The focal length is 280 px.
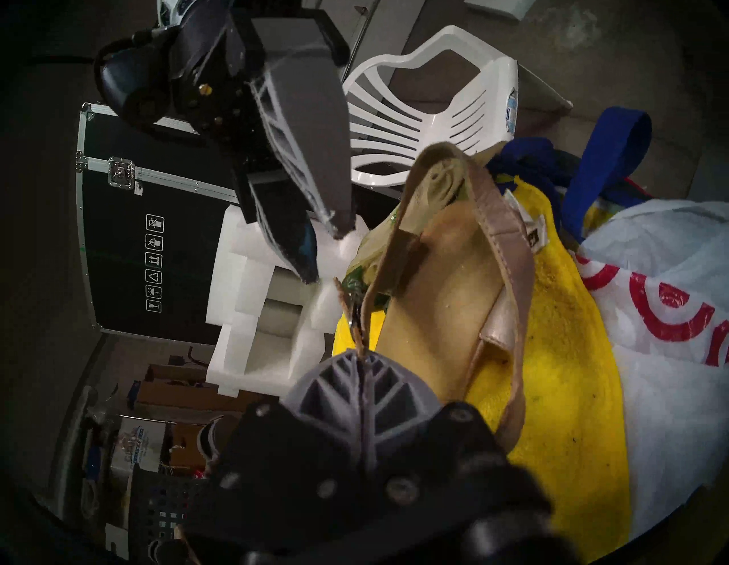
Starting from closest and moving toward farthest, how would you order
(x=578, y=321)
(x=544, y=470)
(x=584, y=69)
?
(x=544, y=470)
(x=578, y=321)
(x=584, y=69)

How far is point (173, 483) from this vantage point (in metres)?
0.504

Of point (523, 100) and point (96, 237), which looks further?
point (523, 100)

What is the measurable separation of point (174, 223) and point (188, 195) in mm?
136

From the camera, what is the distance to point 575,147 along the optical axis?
0.931m

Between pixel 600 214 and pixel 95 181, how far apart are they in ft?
4.431

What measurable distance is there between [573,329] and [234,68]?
18.8 cm

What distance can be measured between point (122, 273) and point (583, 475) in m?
1.495

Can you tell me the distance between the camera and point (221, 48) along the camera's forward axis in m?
0.102

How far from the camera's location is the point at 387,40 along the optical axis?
2.481 metres

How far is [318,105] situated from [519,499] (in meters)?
0.120

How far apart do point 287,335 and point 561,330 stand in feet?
4.136

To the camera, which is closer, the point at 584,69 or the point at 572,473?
the point at 572,473

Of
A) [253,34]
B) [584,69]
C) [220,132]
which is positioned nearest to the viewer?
[253,34]

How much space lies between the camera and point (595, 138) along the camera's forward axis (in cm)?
14.0

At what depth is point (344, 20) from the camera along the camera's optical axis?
229.7 centimetres

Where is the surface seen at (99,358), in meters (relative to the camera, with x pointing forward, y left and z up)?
(2.355, 2.680, -0.800)

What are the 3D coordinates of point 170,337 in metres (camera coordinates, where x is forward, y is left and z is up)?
(1.319, 0.979, -0.293)

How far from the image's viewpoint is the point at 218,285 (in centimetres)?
108.7

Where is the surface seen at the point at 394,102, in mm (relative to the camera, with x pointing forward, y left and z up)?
(1099, -135, 740)

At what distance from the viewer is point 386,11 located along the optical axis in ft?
7.566

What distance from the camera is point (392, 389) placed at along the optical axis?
3.29 inches

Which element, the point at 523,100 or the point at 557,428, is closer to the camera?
the point at 557,428
